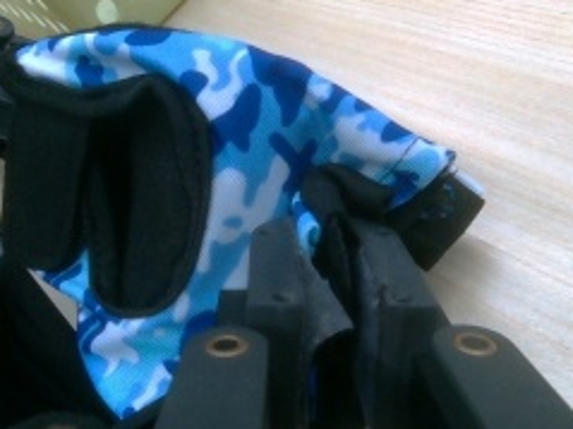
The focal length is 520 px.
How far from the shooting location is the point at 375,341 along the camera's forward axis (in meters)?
0.075

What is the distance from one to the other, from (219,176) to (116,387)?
0.149 ft

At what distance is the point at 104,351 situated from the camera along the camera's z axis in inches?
3.92

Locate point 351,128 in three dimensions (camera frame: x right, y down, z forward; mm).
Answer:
(12, -16, 95)

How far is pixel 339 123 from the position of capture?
0.095m

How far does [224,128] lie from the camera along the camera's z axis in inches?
3.71

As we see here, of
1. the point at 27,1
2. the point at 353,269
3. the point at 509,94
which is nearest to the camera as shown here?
the point at 353,269

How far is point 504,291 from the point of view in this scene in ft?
0.385

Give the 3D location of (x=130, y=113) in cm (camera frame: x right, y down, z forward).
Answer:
(-2.9, -1.9, 9.7)

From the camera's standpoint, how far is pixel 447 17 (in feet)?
0.548

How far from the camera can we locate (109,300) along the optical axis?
10.2 centimetres

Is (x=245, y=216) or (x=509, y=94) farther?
(x=509, y=94)

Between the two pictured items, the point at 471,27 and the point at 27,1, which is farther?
the point at 27,1

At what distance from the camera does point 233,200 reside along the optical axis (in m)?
0.097

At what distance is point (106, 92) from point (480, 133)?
9.6 centimetres

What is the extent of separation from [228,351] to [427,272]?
0.071 m

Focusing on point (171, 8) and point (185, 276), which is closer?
point (185, 276)

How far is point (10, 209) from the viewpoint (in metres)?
0.123

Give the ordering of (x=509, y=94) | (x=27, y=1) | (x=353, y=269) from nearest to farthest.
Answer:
(x=353, y=269)
(x=509, y=94)
(x=27, y=1)

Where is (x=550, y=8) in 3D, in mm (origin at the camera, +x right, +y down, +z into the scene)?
(76, -60, 154)

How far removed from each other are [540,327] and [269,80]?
0.249 ft

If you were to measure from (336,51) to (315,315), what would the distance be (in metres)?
0.120
